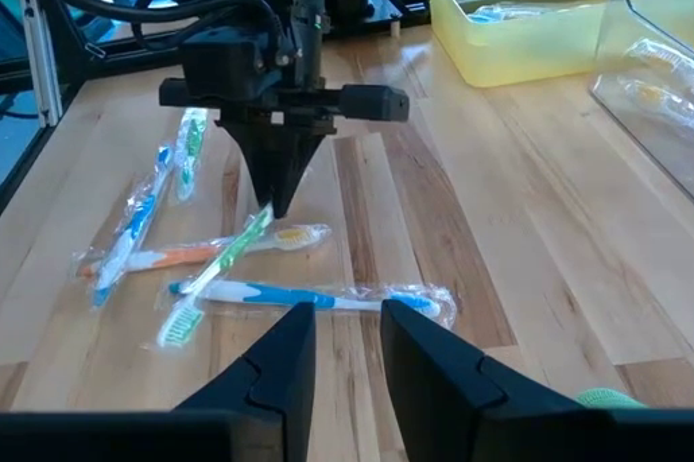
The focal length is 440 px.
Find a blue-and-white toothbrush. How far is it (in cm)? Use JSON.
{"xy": [225, 290], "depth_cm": 29.7}
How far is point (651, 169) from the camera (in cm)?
32.6
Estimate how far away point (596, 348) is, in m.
0.240
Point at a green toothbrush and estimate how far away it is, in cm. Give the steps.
Position in the image: (186, 314)
Edge pixels: (163, 346), (249, 223)
Span in the image = √((249 − 163)² + (346 − 223)²) = 150 px
True span ≈ 11.0 cm
Depth = focal length × true span / span in the image = 440 × 11.0 / 150 = 32.3 cm
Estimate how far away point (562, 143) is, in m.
0.360
